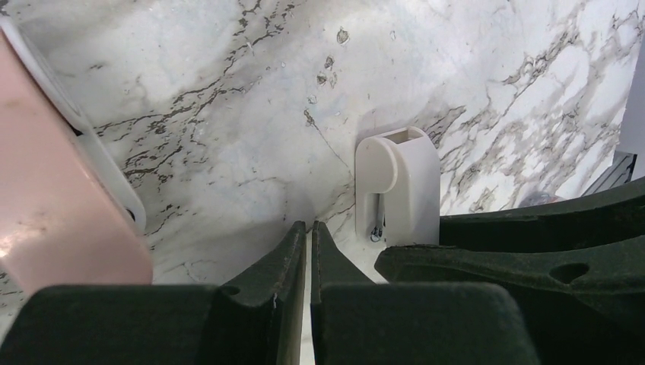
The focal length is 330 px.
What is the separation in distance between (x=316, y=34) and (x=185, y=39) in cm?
4.9

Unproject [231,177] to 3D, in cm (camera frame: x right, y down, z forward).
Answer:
(-3.6, -0.3, 12.5)

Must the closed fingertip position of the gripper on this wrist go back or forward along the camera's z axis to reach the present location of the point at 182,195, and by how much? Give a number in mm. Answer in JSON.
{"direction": "back", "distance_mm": 32}

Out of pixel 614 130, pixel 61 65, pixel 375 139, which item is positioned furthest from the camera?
pixel 614 130

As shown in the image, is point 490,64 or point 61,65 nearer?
point 61,65

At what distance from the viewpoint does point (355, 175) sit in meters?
0.161

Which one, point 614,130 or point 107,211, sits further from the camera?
point 614,130

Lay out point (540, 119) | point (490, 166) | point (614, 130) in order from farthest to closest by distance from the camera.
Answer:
point (614, 130) → point (540, 119) → point (490, 166)

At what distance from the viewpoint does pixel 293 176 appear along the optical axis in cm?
14.2

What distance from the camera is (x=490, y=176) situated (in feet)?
0.799

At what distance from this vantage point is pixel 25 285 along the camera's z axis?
6.5 centimetres

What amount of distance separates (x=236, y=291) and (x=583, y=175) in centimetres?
43.0

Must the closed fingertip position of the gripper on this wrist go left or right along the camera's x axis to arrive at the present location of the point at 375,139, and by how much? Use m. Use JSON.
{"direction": "right", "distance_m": 0.029}

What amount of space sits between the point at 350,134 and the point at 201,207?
0.072 metres

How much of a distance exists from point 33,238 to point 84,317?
0.047 m

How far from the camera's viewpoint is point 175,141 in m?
0.109

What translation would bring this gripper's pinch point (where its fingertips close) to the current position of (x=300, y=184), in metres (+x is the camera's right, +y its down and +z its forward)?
(-0.004, -0.020, -0.004)

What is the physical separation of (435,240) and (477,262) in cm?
4.3

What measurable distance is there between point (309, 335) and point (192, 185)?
0.273ft

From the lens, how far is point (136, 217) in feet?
0.350

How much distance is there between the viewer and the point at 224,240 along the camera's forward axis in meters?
0.132

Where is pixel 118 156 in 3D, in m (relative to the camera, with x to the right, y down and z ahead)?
(-0.064, -0.009, 0.102)

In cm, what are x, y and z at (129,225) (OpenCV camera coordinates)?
(-4.5, 0.9, 7.5)

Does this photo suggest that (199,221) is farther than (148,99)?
Yes

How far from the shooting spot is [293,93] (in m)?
0.129

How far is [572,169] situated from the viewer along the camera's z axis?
342 millimetres

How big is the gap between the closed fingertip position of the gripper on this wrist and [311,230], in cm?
0.8
